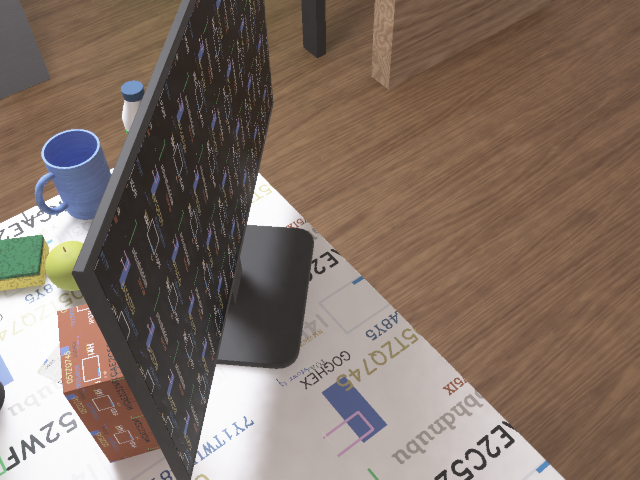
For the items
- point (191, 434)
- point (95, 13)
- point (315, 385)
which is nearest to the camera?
point (191, 434)

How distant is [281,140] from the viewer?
2.014m

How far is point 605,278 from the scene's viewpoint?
66.24 inches

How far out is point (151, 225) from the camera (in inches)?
19.82

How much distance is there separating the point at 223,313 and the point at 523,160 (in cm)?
139.0

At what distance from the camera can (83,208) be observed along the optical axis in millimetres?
979

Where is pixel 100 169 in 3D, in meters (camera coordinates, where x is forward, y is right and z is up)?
(0.954, -0.305, 0.098)

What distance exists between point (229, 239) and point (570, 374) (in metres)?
1.036

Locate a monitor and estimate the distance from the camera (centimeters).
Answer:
[195,229], 62.8 centimeters

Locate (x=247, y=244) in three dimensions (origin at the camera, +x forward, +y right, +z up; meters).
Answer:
(0.951, -0.100, -0.006)

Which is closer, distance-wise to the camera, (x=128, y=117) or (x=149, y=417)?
(x=149, y=417)

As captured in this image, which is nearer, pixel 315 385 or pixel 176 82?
pixel 176 82

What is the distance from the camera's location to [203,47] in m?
0.613

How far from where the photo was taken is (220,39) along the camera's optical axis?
2.211 ft

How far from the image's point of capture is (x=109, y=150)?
78.76 inches

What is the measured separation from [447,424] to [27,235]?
635mm

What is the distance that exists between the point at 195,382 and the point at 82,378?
0.105 meters

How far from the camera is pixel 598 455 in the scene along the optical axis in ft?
4.612
